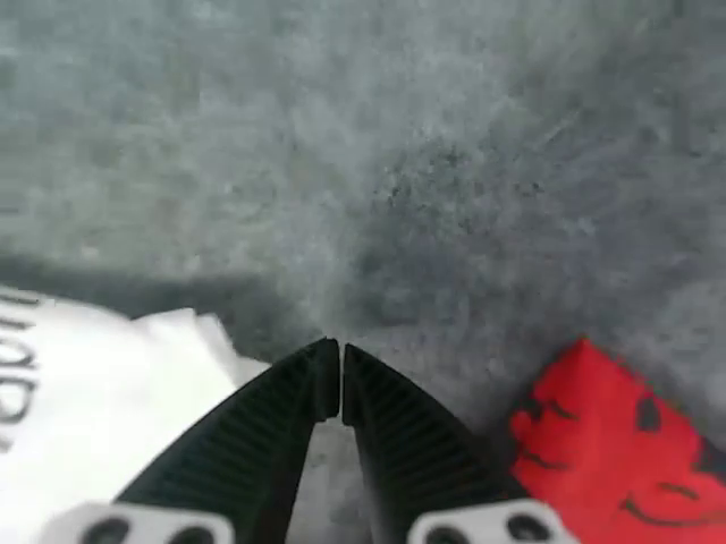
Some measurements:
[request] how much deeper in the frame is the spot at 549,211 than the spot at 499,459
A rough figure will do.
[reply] 4 cm
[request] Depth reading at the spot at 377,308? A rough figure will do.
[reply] 14 cm
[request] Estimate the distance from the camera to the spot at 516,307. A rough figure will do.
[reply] 14 cm
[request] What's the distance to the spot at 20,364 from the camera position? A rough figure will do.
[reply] 13 cm
